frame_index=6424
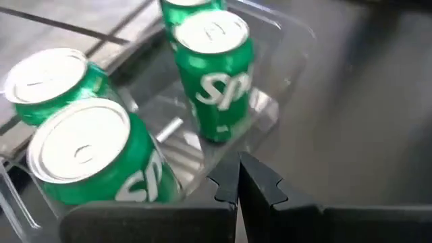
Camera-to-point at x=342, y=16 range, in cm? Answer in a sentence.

The z-distance from the camera to the point at x=342, y=16 is 38.0 cm.

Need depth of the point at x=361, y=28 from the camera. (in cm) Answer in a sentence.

Along the camera's viewing axis, the point at x=361, y=28 is 35.8 cm out.

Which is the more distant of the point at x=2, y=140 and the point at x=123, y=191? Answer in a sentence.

Between the point at x=123, y=191 and the point at x=2, y=140, the one that lies farther from the camera is the point at x=2, y=140.

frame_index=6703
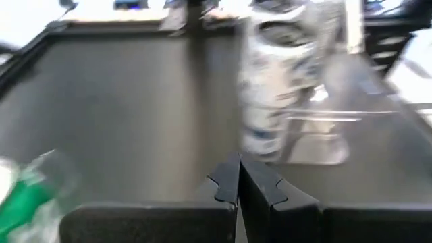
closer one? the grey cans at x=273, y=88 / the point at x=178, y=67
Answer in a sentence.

Weighing the grey cans at x=273, y=88 against the point at x=178, y=67 for camera distance, the nearer is the grey cans at x=273, y=88.

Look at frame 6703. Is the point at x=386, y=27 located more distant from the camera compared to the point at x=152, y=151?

yes

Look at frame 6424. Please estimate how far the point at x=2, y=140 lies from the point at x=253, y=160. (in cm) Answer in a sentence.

The distance from the point at x=2, y=140 to the point at x=253, y=160 is 34.3 cm.

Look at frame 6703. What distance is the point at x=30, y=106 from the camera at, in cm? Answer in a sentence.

Measured from the camera, the point at x=30, y=106 is 37.4 cm away.

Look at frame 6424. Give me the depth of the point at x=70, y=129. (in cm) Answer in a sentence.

The range from the camera to the point at x=70, y=129 is 13.4 cm.

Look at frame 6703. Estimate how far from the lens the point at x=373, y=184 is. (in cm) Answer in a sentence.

The photo places the point at x=373, y=184 at a depth of 27.3 cm.

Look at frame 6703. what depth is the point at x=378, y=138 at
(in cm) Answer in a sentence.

The estimated depth of the point at x=378, y=138 from the camera is 32.5 cm.

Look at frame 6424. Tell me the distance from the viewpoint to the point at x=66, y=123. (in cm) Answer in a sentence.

The camera sees the point at x=66, y=123 at a depth of 13.7 cm.

